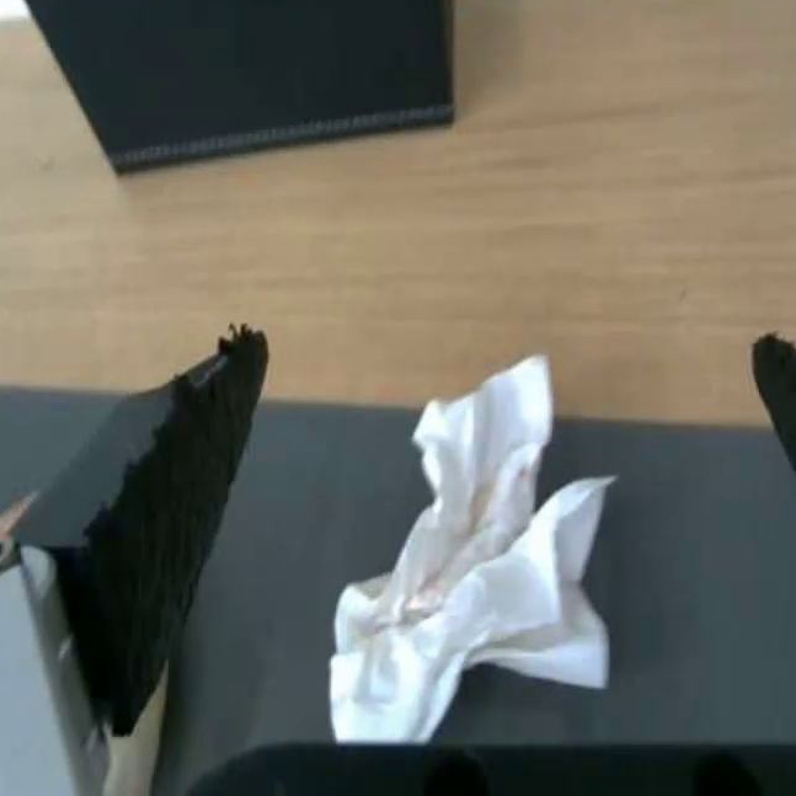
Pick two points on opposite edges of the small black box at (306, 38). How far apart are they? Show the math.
True span ~ 19.9 cm
Edges: (46, 40), (451, 37)
Span in pixels = sqrt((451 - 46)**2 + (40 - 37)**2) = 405 px
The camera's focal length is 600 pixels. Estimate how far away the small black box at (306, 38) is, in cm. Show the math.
Depth = focal length * true span / span in pixels = 600 * 19.9 / 405 = 29.5 cm
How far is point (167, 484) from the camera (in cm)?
8.8
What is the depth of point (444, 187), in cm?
30.9
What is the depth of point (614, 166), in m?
0.304
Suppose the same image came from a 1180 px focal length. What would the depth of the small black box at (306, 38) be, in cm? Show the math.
Depth = focal length * true span / span in pixels = 1180 * 19.9 / 405 = 58.0 cm
